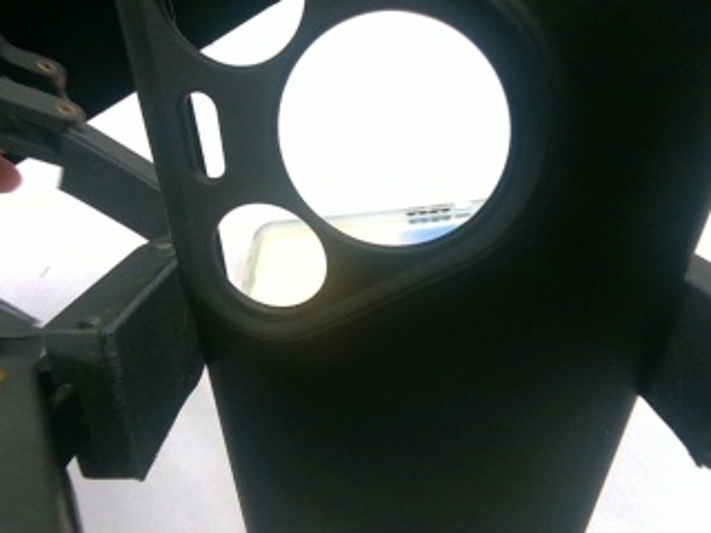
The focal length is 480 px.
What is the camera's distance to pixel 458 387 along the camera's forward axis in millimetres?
80

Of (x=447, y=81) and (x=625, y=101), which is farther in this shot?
(x=447, y=81)

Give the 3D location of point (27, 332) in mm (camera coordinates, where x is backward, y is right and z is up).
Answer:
(-103, -69, -14)

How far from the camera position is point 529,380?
79 mm

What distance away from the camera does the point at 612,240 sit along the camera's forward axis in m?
0.069

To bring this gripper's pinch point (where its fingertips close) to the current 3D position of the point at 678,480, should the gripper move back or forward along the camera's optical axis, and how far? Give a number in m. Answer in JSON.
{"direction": "forward", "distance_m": 0.061}

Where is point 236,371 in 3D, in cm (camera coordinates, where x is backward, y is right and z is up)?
(-8.3, -2.0, -1.8)

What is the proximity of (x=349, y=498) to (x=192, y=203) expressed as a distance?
6.3 centimetres

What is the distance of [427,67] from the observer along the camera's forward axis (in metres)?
0.376

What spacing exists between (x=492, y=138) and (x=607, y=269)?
0.846 ft

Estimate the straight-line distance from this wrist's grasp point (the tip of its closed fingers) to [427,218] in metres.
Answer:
0.173

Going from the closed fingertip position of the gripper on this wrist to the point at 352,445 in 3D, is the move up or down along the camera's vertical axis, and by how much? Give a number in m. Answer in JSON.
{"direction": "down", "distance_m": 0.026}

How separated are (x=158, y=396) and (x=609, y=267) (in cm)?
7.1

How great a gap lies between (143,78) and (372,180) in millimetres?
249

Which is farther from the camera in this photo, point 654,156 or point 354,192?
point 354,192

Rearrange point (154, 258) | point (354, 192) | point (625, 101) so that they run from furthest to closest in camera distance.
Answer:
point (354, 192) → point (154, 258) → point (625, 101)

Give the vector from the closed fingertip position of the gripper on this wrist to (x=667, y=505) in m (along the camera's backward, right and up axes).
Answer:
(-0.057, 0.101, -0.080)

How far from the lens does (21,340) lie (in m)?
0.102

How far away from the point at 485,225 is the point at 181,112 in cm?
4.6

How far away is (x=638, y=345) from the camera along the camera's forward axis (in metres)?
0.076

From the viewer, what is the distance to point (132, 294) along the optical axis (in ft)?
0.235

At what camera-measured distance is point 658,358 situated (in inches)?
3.06

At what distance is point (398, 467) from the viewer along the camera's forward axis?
0.294ft

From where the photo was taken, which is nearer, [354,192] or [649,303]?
[649,303]

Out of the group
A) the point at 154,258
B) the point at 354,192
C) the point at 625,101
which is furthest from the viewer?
the point at 354,192

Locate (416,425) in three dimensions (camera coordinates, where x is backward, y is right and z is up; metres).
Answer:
(-0.085, 0.011, -0.028)

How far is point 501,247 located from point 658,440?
164mm
